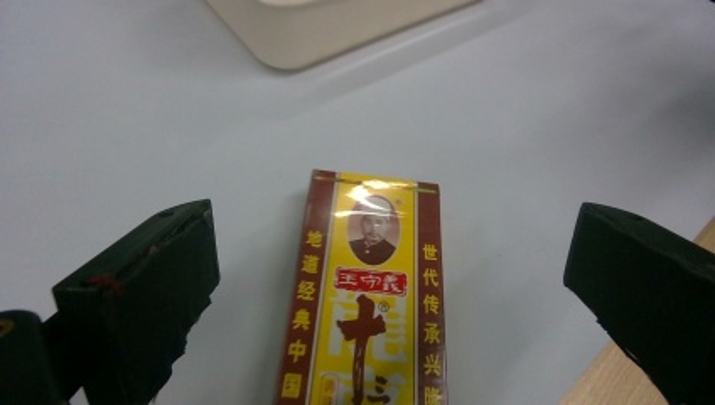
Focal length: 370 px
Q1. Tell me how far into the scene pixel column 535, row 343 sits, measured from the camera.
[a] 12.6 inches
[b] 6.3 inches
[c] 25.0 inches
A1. b

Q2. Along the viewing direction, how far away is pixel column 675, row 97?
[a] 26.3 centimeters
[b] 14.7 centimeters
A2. a

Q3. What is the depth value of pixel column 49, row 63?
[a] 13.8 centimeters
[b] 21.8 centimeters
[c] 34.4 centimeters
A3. b

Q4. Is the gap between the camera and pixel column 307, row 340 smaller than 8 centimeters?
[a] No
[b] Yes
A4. a

